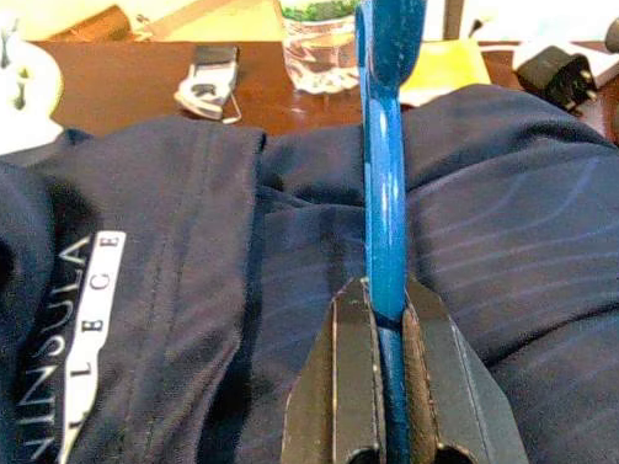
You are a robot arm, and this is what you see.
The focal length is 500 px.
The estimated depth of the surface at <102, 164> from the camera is twenty-one centimetres.
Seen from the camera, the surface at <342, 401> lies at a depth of seven centimetres.
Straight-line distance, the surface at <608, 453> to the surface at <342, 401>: ten centimetres.
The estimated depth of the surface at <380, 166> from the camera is nine centimetres.
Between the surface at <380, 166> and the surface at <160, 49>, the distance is fifty-seven centimetres.
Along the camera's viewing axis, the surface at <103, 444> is fifteen centimetres out.
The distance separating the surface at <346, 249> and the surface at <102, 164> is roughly ten centimetres.
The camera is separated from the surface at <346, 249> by nineteen centimetres.
